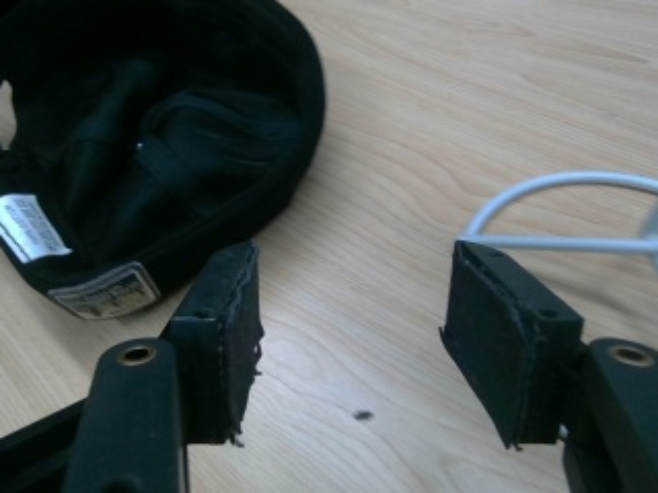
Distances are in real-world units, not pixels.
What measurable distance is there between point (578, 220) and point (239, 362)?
0.184 metres

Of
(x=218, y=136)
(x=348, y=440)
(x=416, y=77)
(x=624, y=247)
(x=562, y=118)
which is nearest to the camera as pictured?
(x=348, y=440)

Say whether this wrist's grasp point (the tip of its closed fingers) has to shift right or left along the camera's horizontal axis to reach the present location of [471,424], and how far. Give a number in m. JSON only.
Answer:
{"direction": "right", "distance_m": 0.044}

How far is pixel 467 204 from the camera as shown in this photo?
218 millimetres

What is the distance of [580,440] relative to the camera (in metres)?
0.069

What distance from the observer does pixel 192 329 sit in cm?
7.0

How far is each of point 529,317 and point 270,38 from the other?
0.210m

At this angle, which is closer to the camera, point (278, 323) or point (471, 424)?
point (471, 424)

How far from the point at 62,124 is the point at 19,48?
47 millimetres

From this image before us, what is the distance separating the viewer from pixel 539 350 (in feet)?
0.237

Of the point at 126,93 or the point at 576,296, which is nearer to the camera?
the point at 576,296

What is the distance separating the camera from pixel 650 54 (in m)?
0.282

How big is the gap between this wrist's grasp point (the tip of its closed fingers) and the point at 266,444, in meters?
0.083

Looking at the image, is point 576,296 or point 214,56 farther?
point 214,56

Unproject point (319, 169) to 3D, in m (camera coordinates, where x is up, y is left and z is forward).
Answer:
(0.042, 0.005, 0.243)

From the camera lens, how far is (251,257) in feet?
0.317

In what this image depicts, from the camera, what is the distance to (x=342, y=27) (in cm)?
33.9

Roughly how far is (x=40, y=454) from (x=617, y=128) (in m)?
0.282

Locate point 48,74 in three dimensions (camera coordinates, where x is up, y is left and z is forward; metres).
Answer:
(0.099, 0.162, 0.252)

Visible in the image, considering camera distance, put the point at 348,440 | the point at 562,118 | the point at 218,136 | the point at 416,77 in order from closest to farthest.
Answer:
the point at 348,440 < the point at 218,136 < the point at 562,118 < the point at 416,77

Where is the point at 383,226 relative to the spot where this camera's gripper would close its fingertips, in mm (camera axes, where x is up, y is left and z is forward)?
(16, -20, 102)

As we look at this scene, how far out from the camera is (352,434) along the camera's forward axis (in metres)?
0.157

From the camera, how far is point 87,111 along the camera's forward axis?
0.777 ft

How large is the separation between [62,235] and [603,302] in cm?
22.9

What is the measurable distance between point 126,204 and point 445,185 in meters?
0.153

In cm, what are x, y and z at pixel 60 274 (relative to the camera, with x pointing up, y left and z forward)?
(-1.1, 10.7, 17.5)

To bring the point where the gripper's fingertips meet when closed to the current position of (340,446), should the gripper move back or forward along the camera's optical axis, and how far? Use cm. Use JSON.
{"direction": "forward", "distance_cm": 4.2}
